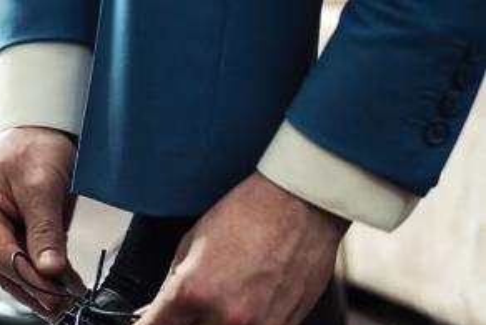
The image puts the dark sock at a depth of 1.39 m.
The image puts the spot at (320, 215) at a depth of 1.28 m.
The image puts the spot at (345, 92) at a depth of 1.26 m.
The image puts the spot at (267, 312) at a depth of 1.27 m.
